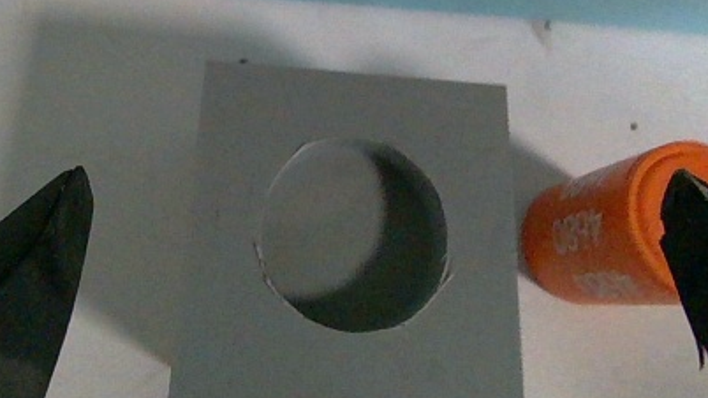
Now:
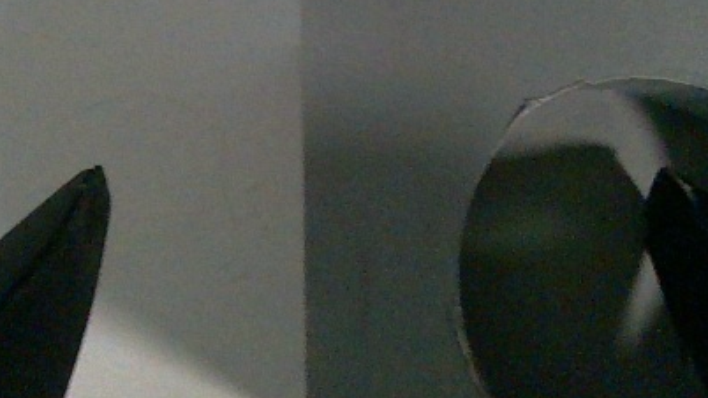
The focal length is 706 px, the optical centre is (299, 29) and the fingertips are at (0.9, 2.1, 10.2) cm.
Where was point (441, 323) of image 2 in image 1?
[249, 242]
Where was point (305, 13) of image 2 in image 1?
[202, 95]
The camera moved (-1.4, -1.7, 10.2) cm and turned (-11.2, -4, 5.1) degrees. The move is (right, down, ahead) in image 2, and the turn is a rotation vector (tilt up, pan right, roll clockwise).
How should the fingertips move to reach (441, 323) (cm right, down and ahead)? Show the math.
Match in image 1: (249, 242)
Lens distortion: small
With the camera's turn undone = (249, 242) rotated by (11.2, 4, -5.1) degrees = (312, 99)
Shift in y = 99 − 323 = -224 px
Pixels from centre = 99 − 29 = 70 px
Depth = (focal length × move down − pixels from centre × move ahead) / shift = (706 × (-1.7) − 70 × 10.2) / (-224) = (-1200.2 − 714) / (-224) = -1914.2 / (-224) = 8.5 cm
Right of the camera = (x − centre x) × depth / focal length = (441 − 299) × 8.5 / 706 = 1.7 cm
Down from the camera = (y − centre y) × depth / focal length = (323 − 29) × 8.5 / 706 = 3.5 cm
Offset = (right, down, depth) − fingertips = (1.7, 3.5, 8.5) − (0.9, 2.1, 10.2) = (0.8, 1.4, -1.7) cm
Between the fingers? yes
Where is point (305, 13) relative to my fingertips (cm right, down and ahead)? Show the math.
Match in image 1: (202, 95)
Lens distortion: small
With the camera's turn undone = (202, 95) rotated by (11.2, 4, -5.1) degrees = (252, -37)
Shift in x = 252 − 305 = -53 px
Pixels from centre = 252 − 299 = -47 px
Depth = (focal length × move right − pixels from centre × move ahead) / shift = (706 × (-1.4) − (-47) × 10.2) / (-53) = (-988.4 − (-479.4)) / (-53) = -509 / (-53) = 9.6 cm
Right of the camera = (x − centre x) × depth / focal length = (305 − 299) × 9.6 / 706 = 0.1 cm
Down from the camera = (y − centre y) × depth / focal length = (13 − 29) × 9.6 / 706 = -0.2 cm
Offset = (right, down, depth) − fingertips = (0.1, -0.2, 9.6) − (0.9, 2.1, 10.2) = (-0.8, -2.3, -0.6) cm
Between the fingers? no
